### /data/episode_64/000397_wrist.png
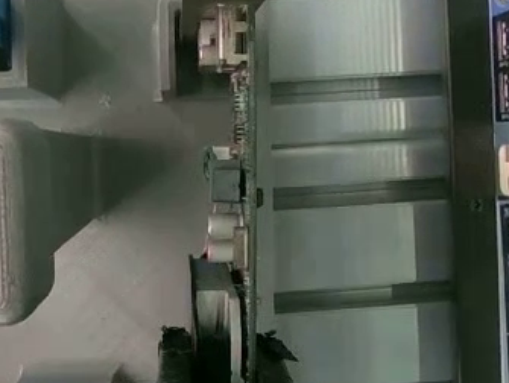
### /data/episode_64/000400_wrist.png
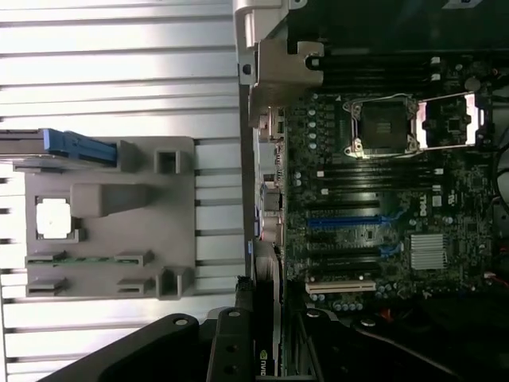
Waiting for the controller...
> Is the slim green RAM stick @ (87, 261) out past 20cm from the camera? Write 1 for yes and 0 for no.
1
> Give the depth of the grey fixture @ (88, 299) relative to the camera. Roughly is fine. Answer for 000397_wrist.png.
The depth is 22cm.
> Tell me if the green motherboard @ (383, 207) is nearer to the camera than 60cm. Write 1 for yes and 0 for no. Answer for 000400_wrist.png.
1
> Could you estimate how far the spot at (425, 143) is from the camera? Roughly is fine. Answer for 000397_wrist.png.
The spot at (425, 143) sits about 23cm away.
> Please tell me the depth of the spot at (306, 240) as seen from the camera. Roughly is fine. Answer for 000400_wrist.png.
About 40cm from the camera.
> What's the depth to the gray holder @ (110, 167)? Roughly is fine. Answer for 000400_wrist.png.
It's roughly 37cm from the lens.
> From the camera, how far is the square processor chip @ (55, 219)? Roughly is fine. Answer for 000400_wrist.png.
Its depth is about 39cm.
